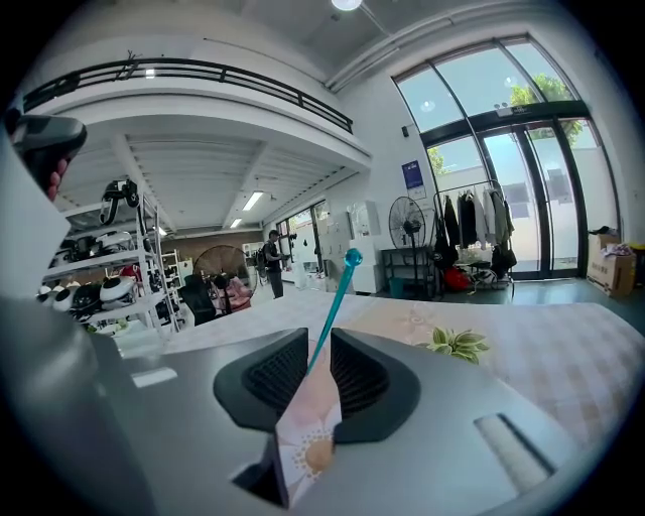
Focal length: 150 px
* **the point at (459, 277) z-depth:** 1.7 m
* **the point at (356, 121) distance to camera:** 2.7 m
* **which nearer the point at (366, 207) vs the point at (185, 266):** the point at (366, 207)
